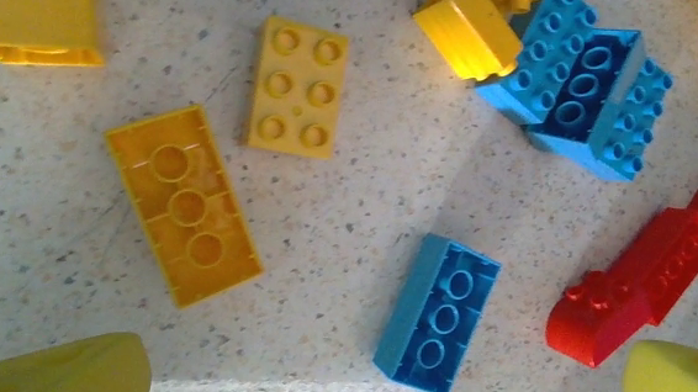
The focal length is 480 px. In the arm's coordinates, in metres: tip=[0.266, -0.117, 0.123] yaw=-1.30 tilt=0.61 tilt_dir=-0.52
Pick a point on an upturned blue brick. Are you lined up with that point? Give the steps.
Upturned blue brick: pixel (438, 315)
Spot straight below the gripper: (262, 257)
Gap right in the picture ≈ 0.074 m
Gap up in the picture ≈ -0.030 m
Picture right, in the arm's axes = (cos(yaw), sin(yaw)) = (cos(-1.30), sin(-1.30)) = (0.267, -0.964)
Picture up, in the arm's axes = (-sin(yaw), cos(yaw)) = (0.964, 0.267)
Move = gap right × picture right + gap up × picture up = 0.074 × (0.267, -0.964) + (-0.030) × (0.964, 0.267) = (-0.009, -0.079) m
Target = tip + move = (0.266, -0.117) + (-0.009, -0.079) = (0.257, -0.196) m
Distance to move = √((-0.009)² + (-0.079)²) = 0.080 m
Lined up (within 0.02 m)? 0.080 ≥ 0.02, so no
